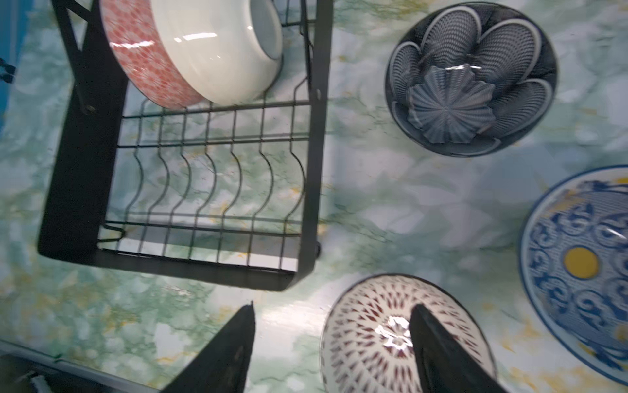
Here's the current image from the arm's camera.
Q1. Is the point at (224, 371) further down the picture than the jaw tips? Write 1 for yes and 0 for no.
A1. 1.

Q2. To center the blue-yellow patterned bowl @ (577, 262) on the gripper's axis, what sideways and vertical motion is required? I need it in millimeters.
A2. The gripper should go 198 mm right and 36 mm down.

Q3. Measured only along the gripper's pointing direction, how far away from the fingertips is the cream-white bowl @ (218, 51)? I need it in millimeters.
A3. That'd be 142 mm.

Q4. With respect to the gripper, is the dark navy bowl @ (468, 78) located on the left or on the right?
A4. I'm going with right.

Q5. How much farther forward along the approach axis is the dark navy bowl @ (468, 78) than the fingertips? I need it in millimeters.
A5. I'd say 155 mm.

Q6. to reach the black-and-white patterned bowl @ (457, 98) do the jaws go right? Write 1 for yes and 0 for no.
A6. 1

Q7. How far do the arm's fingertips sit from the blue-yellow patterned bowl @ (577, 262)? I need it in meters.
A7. About 0.213 m straight-line.

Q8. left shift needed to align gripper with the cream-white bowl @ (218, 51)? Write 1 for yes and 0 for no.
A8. 1

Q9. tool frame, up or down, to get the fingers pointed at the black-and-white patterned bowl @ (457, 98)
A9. You'd move up.

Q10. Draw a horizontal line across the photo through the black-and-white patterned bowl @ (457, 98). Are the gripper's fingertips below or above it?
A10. In the photo, the gripper's fingertips are below the black-and-white patterned bowl @ (457, 98).

